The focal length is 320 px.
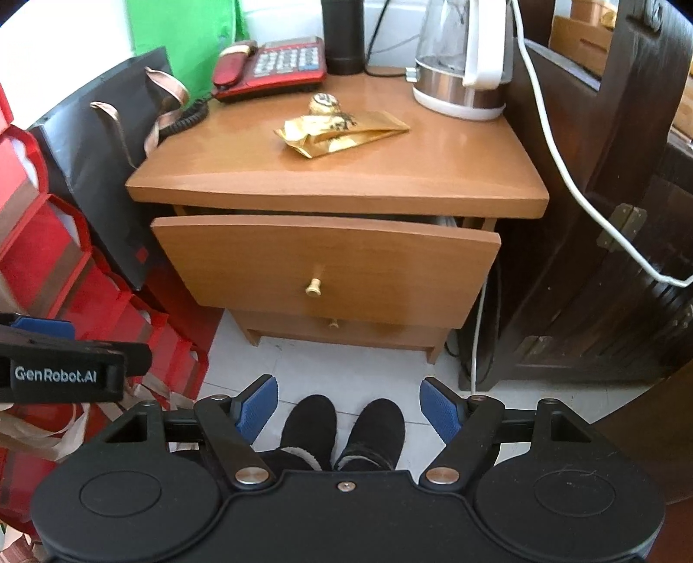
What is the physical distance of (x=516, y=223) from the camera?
37.2 centimetres

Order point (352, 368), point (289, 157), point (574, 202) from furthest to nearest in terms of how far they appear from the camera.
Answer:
point (352, 368), point (289, 157), point (574, 202)

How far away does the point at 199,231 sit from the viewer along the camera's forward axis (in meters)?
0.301

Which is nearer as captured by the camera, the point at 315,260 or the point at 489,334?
the point at 315,260

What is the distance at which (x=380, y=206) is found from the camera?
0.913 feet

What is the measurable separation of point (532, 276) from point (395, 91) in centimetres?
32.3

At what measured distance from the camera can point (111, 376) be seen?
0.103 m

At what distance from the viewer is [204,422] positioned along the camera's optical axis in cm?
7.6

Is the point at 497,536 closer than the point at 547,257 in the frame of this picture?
Yes

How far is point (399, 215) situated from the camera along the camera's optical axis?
0.309 metres

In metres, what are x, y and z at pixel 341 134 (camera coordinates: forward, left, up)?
(0.289, 0.009, 0.166)

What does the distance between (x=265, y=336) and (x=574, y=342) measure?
618 mm

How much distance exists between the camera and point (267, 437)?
0.587m

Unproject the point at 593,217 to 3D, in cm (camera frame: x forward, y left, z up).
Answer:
(21.9, -21.2, 7.5)

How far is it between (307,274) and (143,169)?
0.812ft

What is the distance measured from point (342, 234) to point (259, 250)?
0.299ft

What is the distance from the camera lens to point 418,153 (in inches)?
11.72

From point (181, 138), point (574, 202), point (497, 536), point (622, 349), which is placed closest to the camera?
point (497, 536)

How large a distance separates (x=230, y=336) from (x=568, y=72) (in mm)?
771

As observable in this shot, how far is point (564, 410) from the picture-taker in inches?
2.98

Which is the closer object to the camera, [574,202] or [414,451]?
[574,202]

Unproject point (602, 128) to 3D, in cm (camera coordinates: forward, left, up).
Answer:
(17.7, -20.7, 14.4)

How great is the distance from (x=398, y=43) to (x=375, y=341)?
595 millimetres
